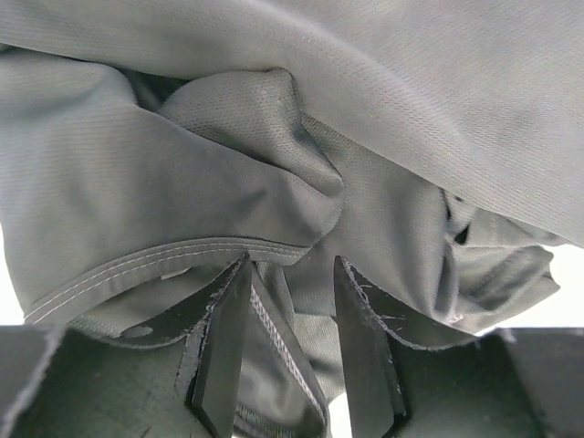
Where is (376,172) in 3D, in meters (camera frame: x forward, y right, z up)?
(0.153, 0.035, 0.021)

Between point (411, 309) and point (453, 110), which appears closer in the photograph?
point (411, 309)

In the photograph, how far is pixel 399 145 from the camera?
0.416 feet

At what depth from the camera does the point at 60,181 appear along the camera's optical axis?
115 mm

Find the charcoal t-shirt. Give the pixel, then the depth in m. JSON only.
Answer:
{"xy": [172, 182], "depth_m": 0.123}

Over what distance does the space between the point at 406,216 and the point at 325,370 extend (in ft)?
0.360

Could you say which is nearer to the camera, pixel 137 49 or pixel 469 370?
pixel 469 370

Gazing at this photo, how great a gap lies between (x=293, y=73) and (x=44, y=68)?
3.15 inches

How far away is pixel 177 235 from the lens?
0.132 meters

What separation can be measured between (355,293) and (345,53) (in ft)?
0.250

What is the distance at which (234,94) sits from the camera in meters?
0.122

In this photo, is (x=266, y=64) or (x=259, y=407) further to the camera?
(x=259, y=407)

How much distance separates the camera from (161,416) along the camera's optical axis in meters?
0.061

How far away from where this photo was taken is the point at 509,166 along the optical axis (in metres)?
0.132

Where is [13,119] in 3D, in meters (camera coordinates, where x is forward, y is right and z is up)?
(0.118, -0.095, 0.034)

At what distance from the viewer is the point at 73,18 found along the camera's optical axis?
10.5 centimetres

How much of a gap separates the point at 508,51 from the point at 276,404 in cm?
16.6

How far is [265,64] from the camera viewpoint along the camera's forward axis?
12.0cm
